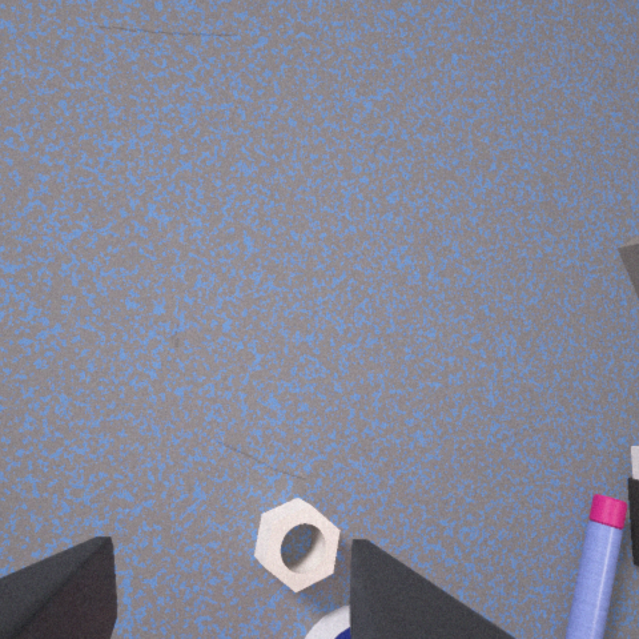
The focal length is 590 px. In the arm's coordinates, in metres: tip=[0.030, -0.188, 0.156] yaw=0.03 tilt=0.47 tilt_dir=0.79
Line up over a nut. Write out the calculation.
Nut: pixel (317, 550)
Spot straight below the gripper: (148, 462)
Error right in the image ≈ 0.060 m
Error up in the image ≈ -0.033 m
Image right, in the arm's axes = (cos(yaw), sin(yaw)) = (cos(0.03), sin(0.03)) = (1.000, 0.030)
Image up, in the arm's axes = (-sin(yaw), cos(yaw)) = (-0.030, 1.000)
Move = error right × image right + error up × image up = 0.060 × (1.000, 0.030) + (-0.033) × (-0.030, 1.000) = (0.061, -0.031) m
Target = tip + move = (0.030, -0.188) + (0.061, -0.031) = (0.091, -0.219) m
Length of the move = √(0.061² + (-0.031)²) = 0.068 m
Lined up already (within 0.02 m)? 0.068 ≥ 0.02, so no
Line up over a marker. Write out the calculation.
Marker: pixel (597, 569)
Spot straight below the gripper: (148, 462)
Error right in the image ≈ 0.187 m
Error up in the image ≈ -0.051 m
Image right, in the arm's axes = (cos(yaw), sin(yaw)) = (cos(0.03), sin(0.03)) = (1.000, 0.030)
Image up, in the arm's axes = (-sin(yaw), cos(yaw)) = (-0.030, 1.000)
Move = error right × image right + error up × image up = 0.187 × (1.000, 0.030) + (-0.051) × (-0.030, 1.000) = (0.189, -0.045) m
Target = tip + move = (0.030, -0.188) + (0.189, -0.045) = (0.219, -0.233) m
Length of the move = √(0.189² + (-0.045)²) = 0.194 m
Lined up already (within 0.02 m)? 0.194 ≥ 0.02, so no
